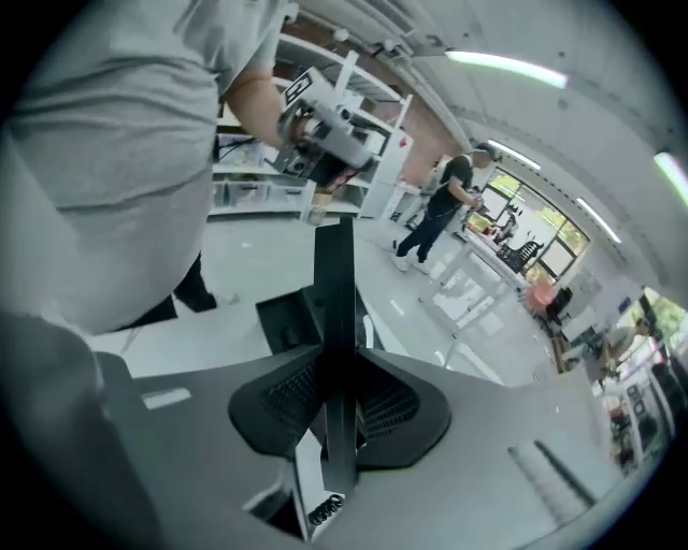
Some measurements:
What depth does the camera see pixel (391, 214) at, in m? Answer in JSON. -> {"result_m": 3.261}
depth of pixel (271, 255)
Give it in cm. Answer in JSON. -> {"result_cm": 142.9}
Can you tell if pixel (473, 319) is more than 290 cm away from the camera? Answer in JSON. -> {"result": false}
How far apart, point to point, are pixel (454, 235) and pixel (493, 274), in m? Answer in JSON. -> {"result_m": 4.303}
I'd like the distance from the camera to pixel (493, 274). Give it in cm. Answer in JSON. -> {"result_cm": 105.8}
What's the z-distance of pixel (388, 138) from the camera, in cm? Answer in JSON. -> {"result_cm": 189.9}
